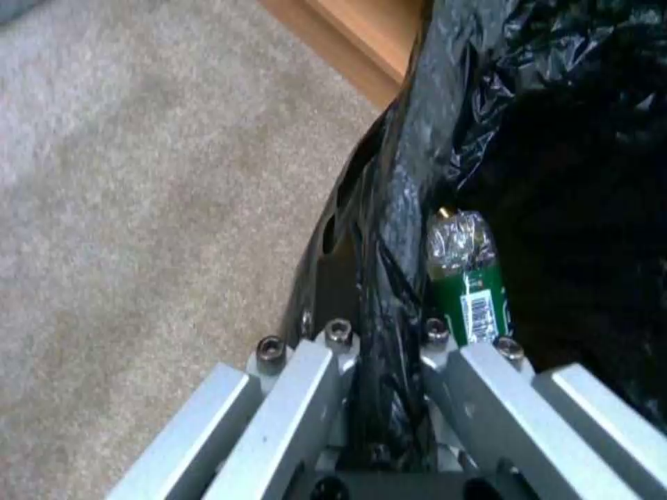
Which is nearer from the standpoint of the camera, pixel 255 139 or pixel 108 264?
pixel 108 264

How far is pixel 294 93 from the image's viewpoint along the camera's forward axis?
0.505 metres

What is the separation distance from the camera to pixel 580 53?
0.155 meters

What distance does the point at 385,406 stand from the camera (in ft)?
0.309

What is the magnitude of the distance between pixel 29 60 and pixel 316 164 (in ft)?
1.130

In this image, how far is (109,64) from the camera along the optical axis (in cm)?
42.2

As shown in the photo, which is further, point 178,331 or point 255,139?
point 255,139

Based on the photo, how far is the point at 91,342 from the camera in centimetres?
30.9

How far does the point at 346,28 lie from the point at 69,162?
373mm

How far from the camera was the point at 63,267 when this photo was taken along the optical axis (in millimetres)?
324

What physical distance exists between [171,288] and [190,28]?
0.997ft

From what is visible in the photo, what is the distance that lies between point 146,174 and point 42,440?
8.40 inches

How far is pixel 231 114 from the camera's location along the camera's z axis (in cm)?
45.6

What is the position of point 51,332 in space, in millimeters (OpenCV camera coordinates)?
(-251, 56, 302)

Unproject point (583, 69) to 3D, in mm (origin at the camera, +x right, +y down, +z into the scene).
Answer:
(118, -63, 158)

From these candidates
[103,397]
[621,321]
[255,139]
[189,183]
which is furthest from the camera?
[255,139]

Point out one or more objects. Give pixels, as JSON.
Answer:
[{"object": "black liner", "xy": [417, 173]}, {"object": "green label", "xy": [472, 298]}]

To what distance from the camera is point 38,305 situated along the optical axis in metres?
0.306
